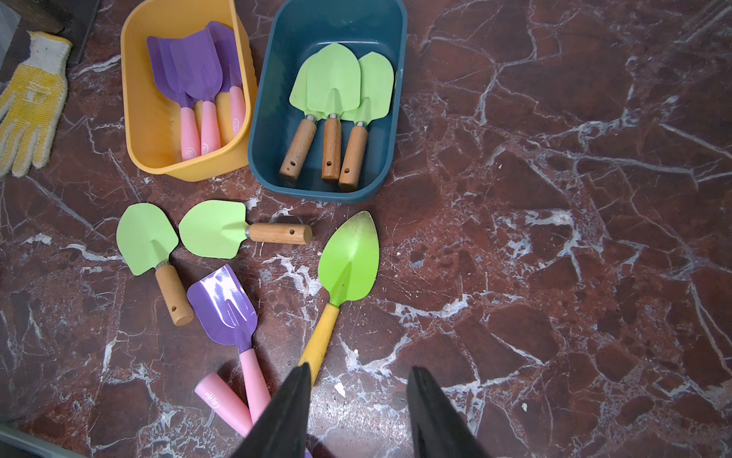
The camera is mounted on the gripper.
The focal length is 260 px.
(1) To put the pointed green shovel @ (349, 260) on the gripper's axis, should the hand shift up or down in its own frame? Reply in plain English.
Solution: The gripper should go down.
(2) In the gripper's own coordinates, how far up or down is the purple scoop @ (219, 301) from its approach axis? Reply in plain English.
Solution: Move 12.9 centimeters down.
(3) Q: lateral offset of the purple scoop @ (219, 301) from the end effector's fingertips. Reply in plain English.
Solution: 17.4 centimeters left, approximately.
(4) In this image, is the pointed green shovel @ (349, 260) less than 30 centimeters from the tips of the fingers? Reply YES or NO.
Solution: YES
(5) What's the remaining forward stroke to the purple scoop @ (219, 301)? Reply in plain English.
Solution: 18.7 centimeters.
